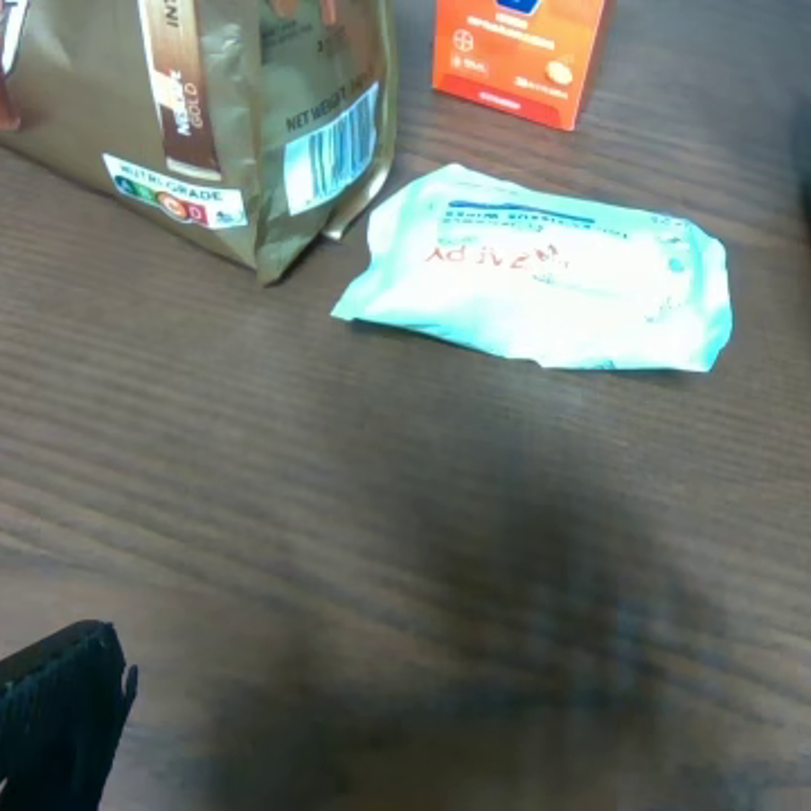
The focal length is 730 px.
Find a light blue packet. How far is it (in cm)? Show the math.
Location: (566, 282)
Edges: (369, 235), (731, 320)
Span in the image = √((731 − 369)² + (320 − 235)²) = 372 px
Physical span ≈ 12.7 cm
Distance = focal length × physical span ÷ span in the image = 730 × 12.7 ÷ 372 = 24.9 cm
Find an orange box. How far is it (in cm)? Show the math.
Location: (514, 46)
Edges: (436, 54), (591, 65)
Span in the image = √((591 − 436)² + (65 − 54)²) = 155 px
Physical span ≈ 6.7 cm
Distance = focal length × physical span ÷ span in the image = 730 × 6.7 ÷ 155 = 31.6 cm
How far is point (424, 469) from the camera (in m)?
0.223
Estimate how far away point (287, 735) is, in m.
0.177
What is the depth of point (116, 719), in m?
0.095
